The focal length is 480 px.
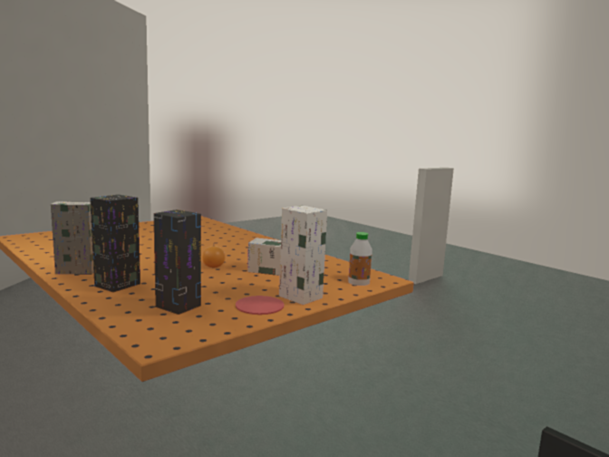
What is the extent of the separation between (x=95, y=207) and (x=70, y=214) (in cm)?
14.2

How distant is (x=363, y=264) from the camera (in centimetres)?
119.4

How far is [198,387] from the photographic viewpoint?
8.109ft

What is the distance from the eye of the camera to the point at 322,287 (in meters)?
1.097

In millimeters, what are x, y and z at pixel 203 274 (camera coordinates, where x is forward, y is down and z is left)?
(1245, 118, 259)

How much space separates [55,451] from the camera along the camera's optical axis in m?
1.965

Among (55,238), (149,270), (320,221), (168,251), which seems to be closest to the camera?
(168,251)

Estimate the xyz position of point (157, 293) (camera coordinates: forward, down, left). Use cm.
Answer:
(100.1, 13.4, 30.3)

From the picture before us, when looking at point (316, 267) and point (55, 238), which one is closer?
point (316, 267)

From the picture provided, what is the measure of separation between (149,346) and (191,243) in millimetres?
227

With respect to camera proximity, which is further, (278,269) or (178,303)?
(278,269)

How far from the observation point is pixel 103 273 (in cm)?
109.3

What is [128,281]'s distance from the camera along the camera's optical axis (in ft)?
3.666

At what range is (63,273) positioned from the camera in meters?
1.197

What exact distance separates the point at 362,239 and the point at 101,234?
606 mm

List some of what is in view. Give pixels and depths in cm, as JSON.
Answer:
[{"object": "coaster", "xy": [259, 305], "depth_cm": 103.6}, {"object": "box", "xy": [178, 260], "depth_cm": 95.3}]

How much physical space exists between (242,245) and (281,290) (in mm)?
492

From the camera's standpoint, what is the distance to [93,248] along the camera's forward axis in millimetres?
1098
